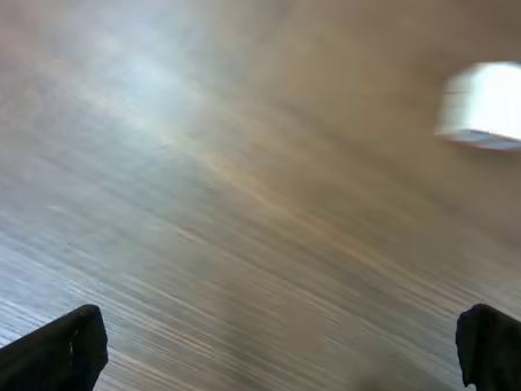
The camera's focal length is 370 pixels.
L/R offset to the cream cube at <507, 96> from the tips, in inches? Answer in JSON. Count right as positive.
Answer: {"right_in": 3.6}
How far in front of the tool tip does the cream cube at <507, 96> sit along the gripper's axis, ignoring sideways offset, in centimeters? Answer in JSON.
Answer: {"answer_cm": 8.5}
